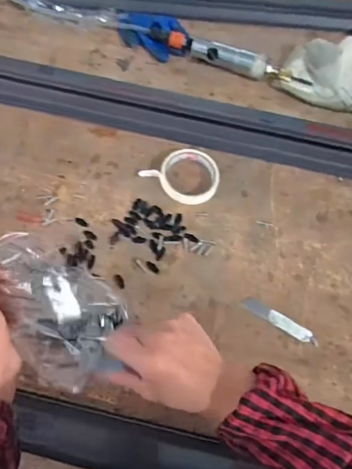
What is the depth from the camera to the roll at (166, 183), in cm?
69.0
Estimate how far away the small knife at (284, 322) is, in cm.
61.8
